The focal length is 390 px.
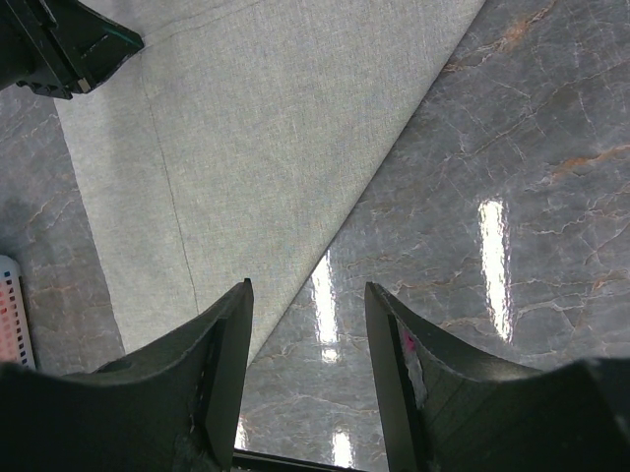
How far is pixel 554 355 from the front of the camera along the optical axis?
29.2cm

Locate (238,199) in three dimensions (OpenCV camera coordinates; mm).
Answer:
(-69, -35, 358)

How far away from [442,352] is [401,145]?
245 mm

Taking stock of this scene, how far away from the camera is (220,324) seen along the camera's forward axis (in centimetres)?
10.1

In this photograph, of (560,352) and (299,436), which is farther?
(299,436)

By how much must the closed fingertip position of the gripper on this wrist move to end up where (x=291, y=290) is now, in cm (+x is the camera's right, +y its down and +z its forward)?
(-1.8, 2.9, 20.8)

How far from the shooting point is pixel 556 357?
0.958 ft

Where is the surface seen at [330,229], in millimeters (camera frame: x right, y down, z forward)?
(15, -6, 334)

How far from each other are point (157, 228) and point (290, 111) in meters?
0.186

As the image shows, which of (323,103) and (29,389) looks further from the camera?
(323,103)

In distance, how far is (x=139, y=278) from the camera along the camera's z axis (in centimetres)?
41.7

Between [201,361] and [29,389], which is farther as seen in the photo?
[201,361]

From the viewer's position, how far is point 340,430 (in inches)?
14.50

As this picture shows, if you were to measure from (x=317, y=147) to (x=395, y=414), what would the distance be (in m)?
0.258

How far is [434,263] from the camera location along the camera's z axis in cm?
31.0

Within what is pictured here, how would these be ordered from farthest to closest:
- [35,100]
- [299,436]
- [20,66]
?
[35,100] → [299,436] → [20,66]

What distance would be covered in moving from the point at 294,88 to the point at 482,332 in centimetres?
25.3

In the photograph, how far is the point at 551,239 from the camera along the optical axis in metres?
0.279

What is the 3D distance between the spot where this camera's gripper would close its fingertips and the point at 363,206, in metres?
0.183

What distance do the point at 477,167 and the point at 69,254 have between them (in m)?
0.446

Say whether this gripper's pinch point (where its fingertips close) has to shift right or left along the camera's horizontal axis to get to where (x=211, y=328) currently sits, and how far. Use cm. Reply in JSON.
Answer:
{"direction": "left", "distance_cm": 2.4}

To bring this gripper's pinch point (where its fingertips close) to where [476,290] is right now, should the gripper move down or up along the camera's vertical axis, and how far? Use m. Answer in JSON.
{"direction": "down", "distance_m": 0.022}

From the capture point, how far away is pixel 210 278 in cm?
38.6

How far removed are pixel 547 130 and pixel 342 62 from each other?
160mm

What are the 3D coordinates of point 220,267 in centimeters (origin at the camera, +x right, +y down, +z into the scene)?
(-9.1, 3.0, 37.9)

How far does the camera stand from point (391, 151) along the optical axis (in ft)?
1.003

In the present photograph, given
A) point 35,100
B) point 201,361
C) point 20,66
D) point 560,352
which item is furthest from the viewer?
point 35,100
